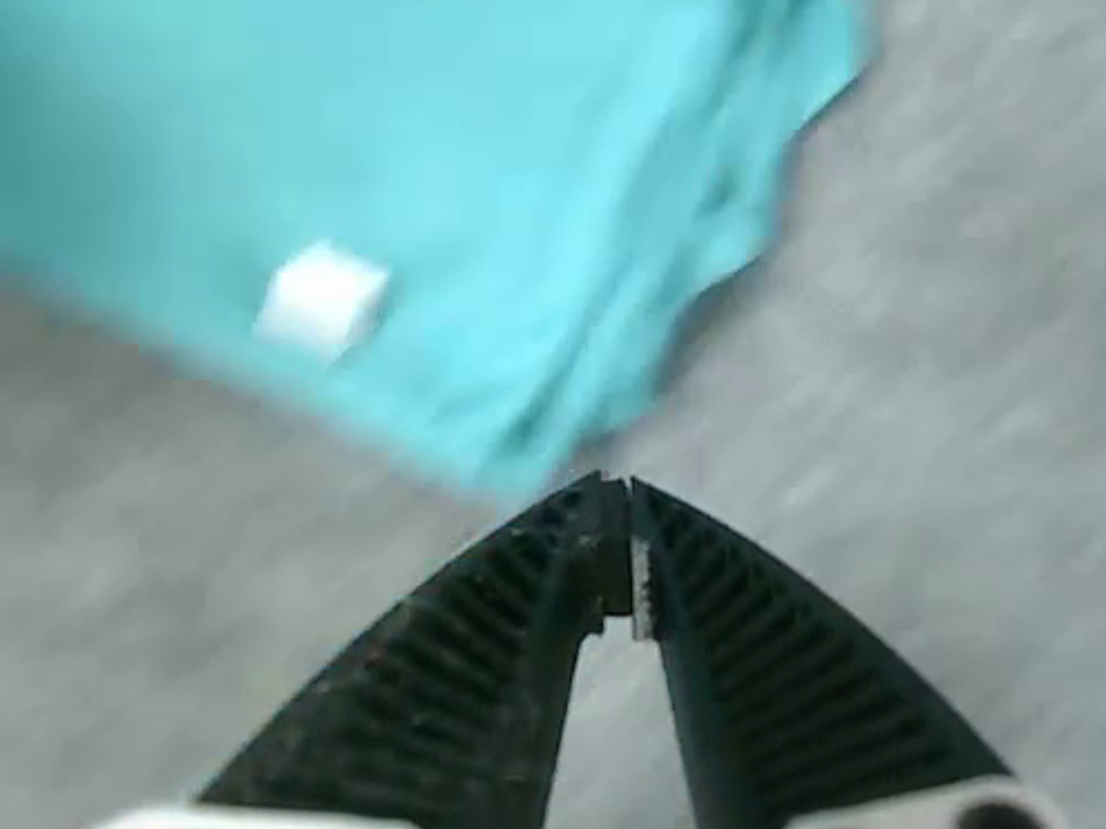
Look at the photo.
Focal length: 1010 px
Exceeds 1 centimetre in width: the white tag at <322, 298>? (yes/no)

Yes

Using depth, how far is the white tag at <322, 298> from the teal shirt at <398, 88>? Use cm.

Roughly 4.7 centimetres

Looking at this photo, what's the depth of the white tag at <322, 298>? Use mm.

Roughly 216 millimetres

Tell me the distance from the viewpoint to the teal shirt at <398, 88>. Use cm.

Roughly 20.6 centimetres

